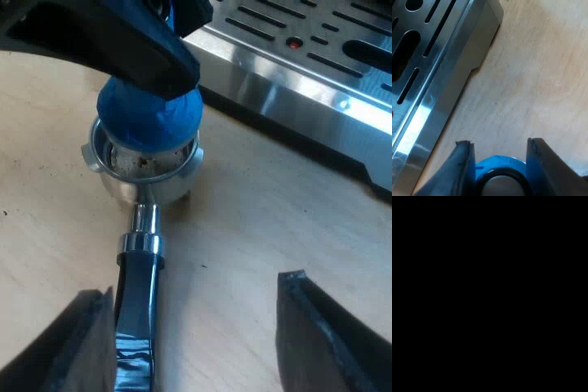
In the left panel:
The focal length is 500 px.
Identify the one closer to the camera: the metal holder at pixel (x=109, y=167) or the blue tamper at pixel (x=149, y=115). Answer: The blue tamper.
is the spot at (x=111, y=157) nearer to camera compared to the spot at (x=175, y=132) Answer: No.
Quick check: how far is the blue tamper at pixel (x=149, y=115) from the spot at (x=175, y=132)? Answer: 0.015 meters.
